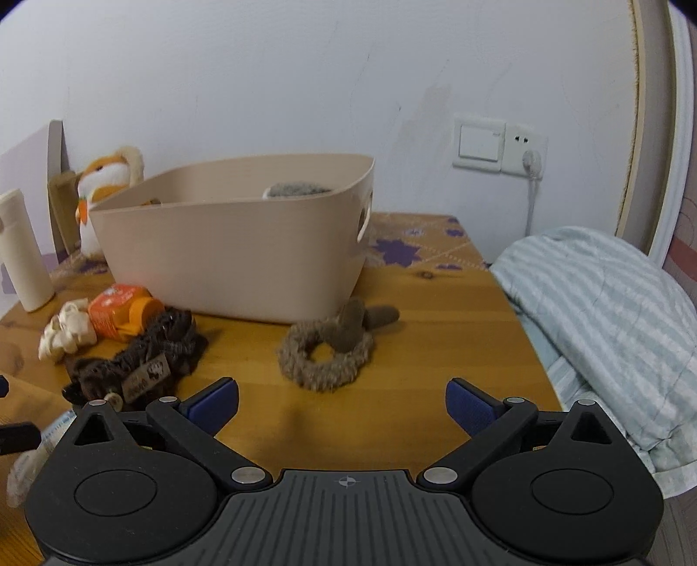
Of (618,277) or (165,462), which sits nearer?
(165,462)

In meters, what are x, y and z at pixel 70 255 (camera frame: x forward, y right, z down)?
(0.481, -0.566, -0.103)

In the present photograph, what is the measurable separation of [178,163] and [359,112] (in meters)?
0.335

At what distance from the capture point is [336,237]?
0.776 ft

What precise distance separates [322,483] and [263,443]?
0.499 ft

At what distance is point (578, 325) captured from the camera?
0.280m

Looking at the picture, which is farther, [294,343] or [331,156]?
[331,156]

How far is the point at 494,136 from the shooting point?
0.443m

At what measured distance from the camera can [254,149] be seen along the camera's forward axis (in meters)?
0.486

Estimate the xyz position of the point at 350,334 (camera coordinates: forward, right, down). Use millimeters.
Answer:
(233, 2, 20)

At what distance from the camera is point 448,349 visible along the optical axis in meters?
0.259

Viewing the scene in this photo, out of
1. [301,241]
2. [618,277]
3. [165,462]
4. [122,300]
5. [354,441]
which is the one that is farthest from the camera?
[618,277]

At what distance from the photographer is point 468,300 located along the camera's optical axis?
316mm

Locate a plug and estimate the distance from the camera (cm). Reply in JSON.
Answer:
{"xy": [532, 163], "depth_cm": 44.3}

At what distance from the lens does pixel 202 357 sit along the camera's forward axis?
0.836ft

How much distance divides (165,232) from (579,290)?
1.402 ft

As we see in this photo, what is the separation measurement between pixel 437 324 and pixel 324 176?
227mm

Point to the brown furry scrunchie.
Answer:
(326, 352)

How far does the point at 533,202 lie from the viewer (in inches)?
19.72

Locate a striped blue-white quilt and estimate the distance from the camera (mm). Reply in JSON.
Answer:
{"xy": [610, 321], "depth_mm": 266}
